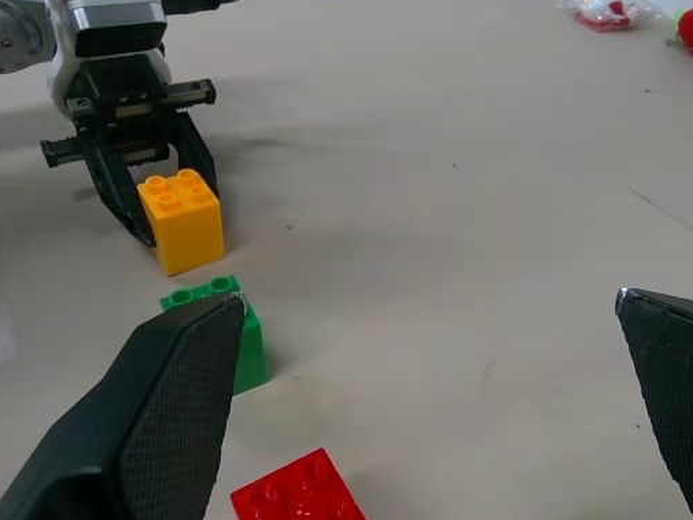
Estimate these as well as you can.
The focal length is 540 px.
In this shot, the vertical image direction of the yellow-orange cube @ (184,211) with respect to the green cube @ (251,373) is up.
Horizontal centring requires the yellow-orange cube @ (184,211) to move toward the right.
